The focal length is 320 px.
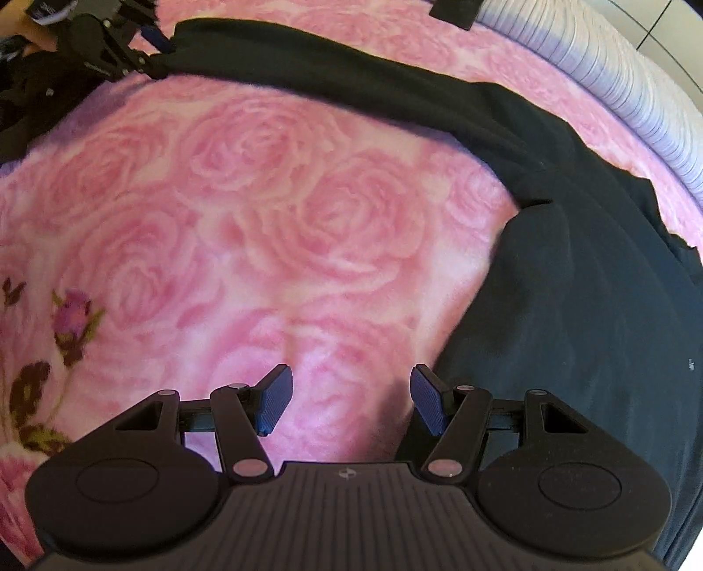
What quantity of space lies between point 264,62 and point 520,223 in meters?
0.285

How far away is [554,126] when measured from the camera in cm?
28.7

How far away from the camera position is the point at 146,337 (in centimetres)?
16.5

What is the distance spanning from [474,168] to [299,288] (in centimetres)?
18.6

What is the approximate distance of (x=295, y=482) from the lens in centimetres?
5.5

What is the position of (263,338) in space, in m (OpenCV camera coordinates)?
(-0.046, 0.017, 0.178)

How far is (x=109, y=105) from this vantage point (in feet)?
0.703

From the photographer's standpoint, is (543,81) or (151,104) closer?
(151,104)

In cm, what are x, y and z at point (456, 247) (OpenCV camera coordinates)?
(7.8, -4.3, 22.1)

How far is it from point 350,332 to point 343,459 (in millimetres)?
71

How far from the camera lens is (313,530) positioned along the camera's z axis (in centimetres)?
4.3

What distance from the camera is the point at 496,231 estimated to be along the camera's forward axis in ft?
0.768

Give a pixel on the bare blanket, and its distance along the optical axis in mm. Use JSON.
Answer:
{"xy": [264, 220], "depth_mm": 203}

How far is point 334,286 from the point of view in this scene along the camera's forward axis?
0.196 m

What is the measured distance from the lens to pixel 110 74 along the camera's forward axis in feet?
0.603

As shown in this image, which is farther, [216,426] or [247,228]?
[247,228]

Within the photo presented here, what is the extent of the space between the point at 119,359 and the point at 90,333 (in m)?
0.029

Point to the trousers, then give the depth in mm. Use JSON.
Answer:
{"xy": [593, 308], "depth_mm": 221}

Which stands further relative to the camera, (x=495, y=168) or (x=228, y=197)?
(x=495, y=168)
